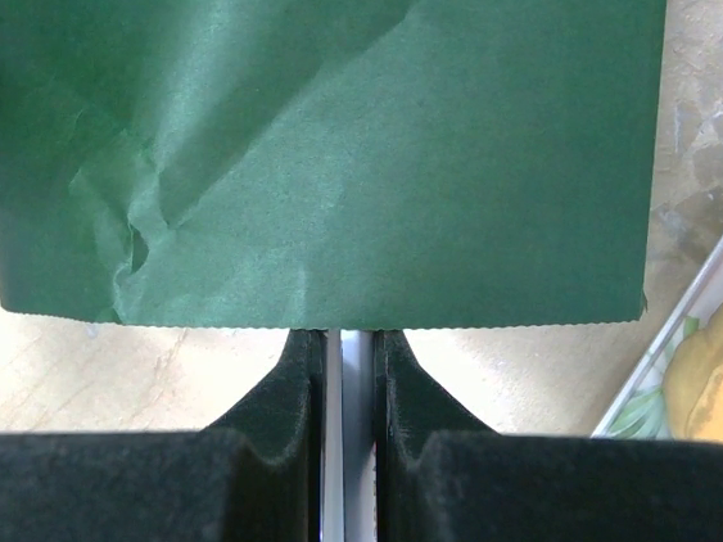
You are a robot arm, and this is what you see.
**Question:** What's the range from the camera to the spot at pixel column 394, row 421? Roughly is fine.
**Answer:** The camera is 81 mm from the spot at pixel column 394, row 421.

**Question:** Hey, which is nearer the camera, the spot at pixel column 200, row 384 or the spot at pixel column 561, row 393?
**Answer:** The spot at pixel column 561, row 393 is closer.

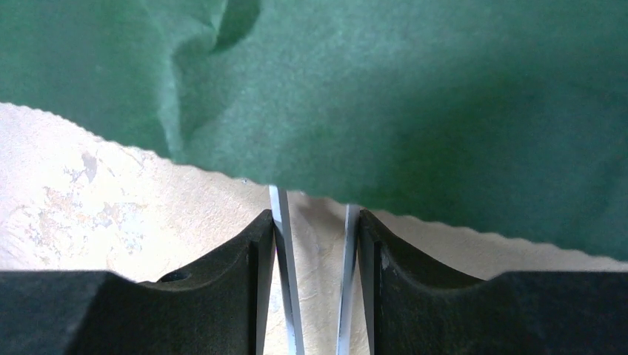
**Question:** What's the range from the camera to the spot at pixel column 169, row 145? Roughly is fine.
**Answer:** The camera is 187 mm from the spot at pixel column 169, row 145.

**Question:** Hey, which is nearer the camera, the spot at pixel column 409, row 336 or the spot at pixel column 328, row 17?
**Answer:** The spot at pixel column 409, row 336 is closer.

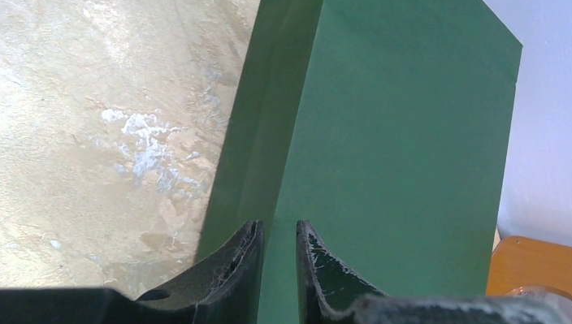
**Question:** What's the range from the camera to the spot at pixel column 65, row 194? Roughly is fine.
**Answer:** The camera is 198 mm from the spot at pixel column 65, row 194.

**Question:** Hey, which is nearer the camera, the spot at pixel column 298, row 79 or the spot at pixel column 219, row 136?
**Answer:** The spot at pixel column 298, row 79 is closer.

